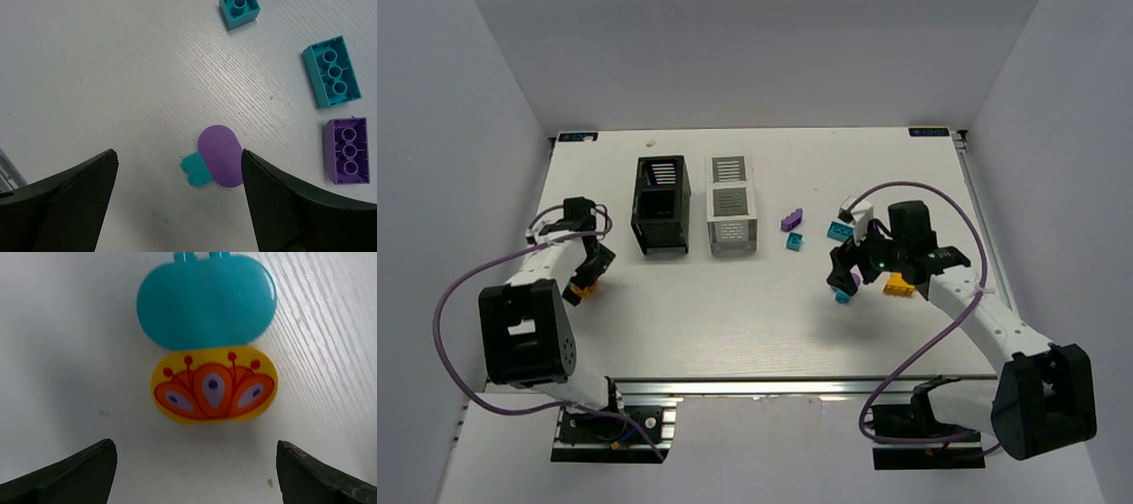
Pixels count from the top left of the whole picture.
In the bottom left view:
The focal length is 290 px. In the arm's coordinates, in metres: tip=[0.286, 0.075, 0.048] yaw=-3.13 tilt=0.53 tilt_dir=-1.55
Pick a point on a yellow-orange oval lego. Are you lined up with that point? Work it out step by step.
Yellow-orange oval lego: pixel (213, 388)
Where the gripper would land: (198, 420)
Offset right in the picture ≈ 0.009 m
Offset up in the picture ≈ 0.027 m
Picture right, in the arm's axes = (cos(yaw), sin(yaw)) = (cos(-3.13), sin(-3.13)) = (-1.000, -0.012)
Picture up, in the arm's axes = (-sin(yaw), cos(yaw)) = (0.012, -1.000)
Move = offset right × picture right + offset up × picture up = 0.009 × (-1.000, -0.012) + 0.027 × (0.012, -1.000) = (-0.009, -0.027) m
Target = tip + move = (0.286, 0.075) + (-0.009, -0.027) = (0.277, 0.048) m
Distance to move = √((-0.009)² + (-0.027)²) = 0.028 m
Lined up (within 0.02 m)? 0.028 ≥ 0.02, so no
